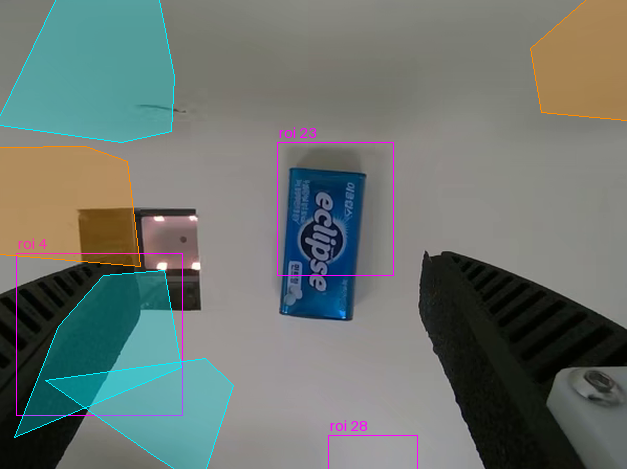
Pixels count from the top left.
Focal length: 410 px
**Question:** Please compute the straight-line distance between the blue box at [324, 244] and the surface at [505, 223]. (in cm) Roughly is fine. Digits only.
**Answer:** 10

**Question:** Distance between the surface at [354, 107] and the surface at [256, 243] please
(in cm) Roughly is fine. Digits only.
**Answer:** 9

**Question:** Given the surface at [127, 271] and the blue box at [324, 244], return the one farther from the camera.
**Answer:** blue box at [324, 244]

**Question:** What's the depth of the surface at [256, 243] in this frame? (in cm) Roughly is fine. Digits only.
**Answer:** 23

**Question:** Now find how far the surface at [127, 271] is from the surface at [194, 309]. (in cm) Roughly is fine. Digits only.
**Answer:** 14

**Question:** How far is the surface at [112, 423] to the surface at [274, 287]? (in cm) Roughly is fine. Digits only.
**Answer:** 14

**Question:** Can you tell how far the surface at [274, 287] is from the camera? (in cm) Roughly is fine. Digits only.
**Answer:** 24

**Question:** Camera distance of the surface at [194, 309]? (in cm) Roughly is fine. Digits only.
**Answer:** 24

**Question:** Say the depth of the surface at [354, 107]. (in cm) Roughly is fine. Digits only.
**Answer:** 22

